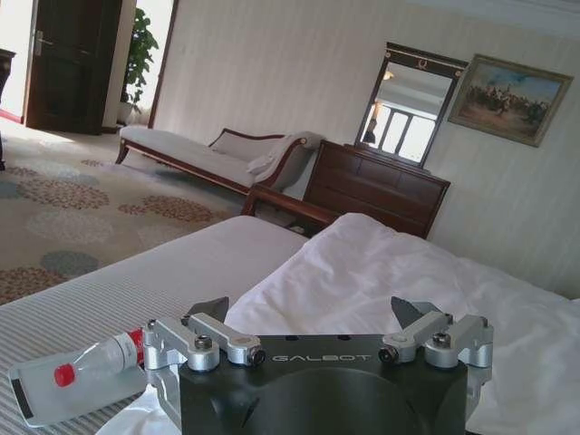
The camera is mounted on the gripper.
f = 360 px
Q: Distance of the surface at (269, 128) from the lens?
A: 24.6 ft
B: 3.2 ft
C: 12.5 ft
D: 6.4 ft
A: C
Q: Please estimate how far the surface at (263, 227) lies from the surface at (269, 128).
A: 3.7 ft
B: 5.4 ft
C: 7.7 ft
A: C
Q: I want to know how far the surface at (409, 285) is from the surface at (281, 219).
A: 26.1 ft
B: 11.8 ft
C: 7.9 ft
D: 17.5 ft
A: C
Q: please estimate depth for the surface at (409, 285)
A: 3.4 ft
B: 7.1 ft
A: A
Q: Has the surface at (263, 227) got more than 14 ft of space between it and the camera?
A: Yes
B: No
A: B
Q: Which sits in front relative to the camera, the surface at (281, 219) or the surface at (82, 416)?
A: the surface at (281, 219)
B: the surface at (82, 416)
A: B
